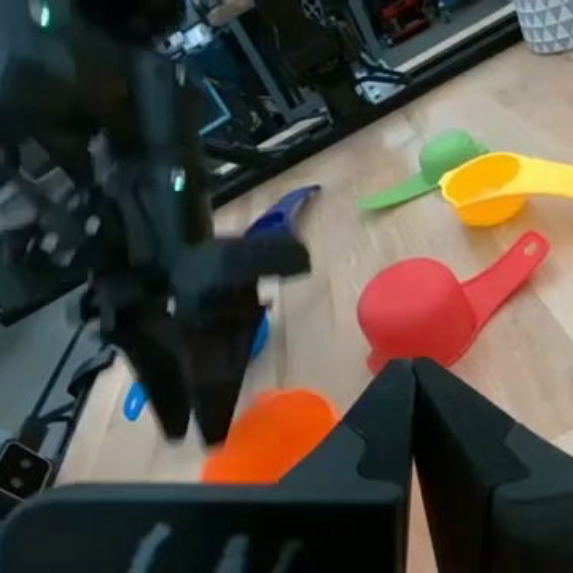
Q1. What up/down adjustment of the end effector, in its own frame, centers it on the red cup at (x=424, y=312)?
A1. 6.6 centimeters down

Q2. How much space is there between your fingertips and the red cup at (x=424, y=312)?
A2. 20.3 centimeters

